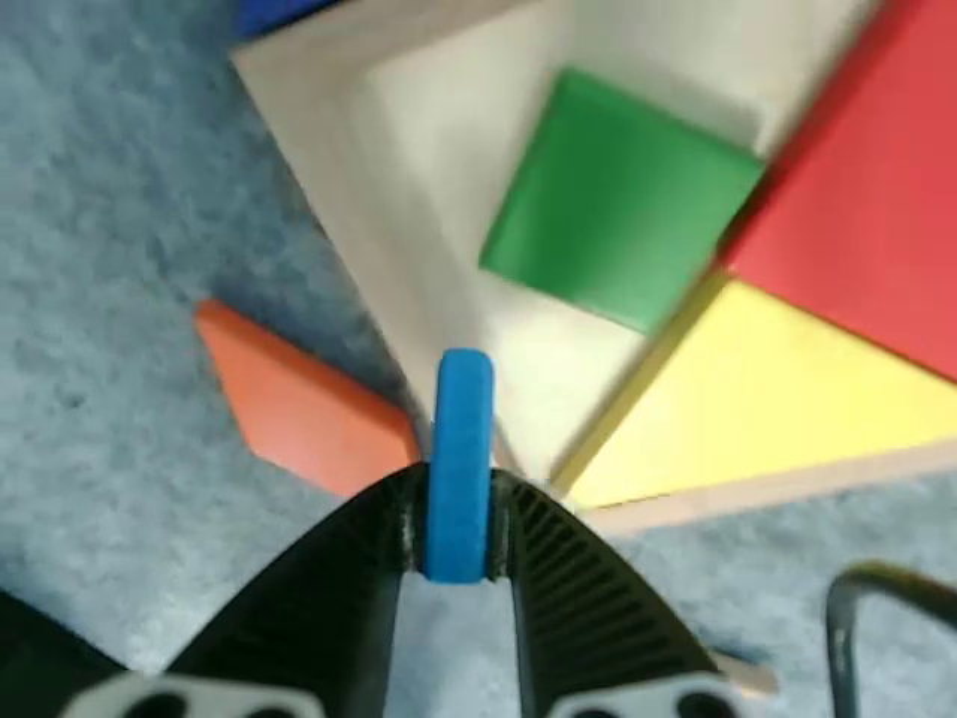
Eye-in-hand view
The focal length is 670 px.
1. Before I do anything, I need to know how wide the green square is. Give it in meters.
0.04m
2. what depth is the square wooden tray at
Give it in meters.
0.12m
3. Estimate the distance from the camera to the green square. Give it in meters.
0.11m
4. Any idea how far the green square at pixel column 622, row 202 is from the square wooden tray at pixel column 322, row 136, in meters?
0.05m
